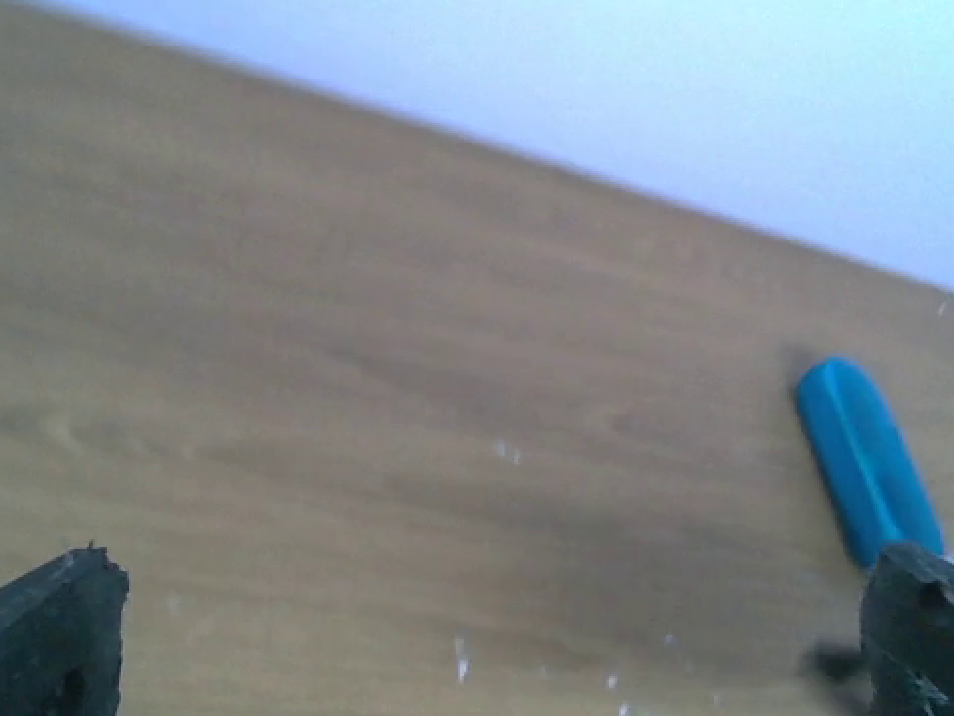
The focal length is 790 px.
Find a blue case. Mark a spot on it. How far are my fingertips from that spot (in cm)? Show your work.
Where the fingertips would meet: pixel (491, 596), depth ≈ 9.5 cm
Blue case: pixel (866, 466), depth ≈ 53.0 cm
Forward = object depth - fingertip depth = 53.0 - 9.5 = 43.5 cm
Right of the fingertips ≈ 25.6 cm
Down from the fingertips ≈ 7.0 cm
Total distance = √(forward² + right² + down²) = √(43.5² + 25.6² + 7.0²) = 51.0 cm
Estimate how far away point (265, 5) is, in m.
0.514
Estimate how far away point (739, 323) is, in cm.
61.5
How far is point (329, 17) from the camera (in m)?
0.523
